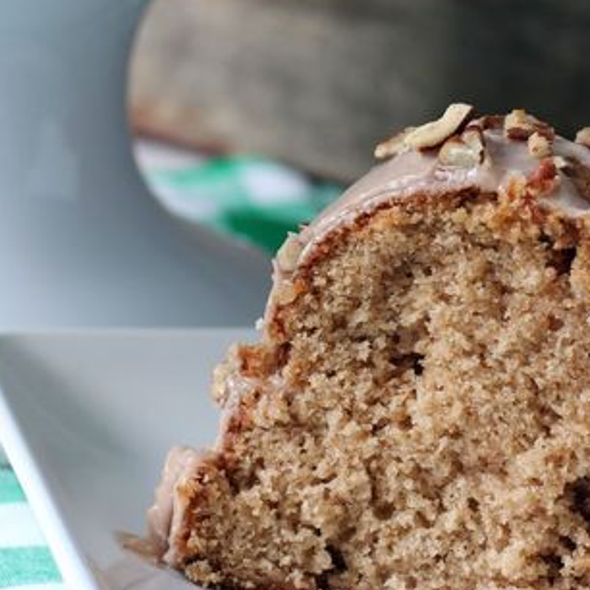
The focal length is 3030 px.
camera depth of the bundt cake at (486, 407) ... 52 cm
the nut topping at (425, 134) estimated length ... 2 cm
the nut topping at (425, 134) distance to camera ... 52 cm
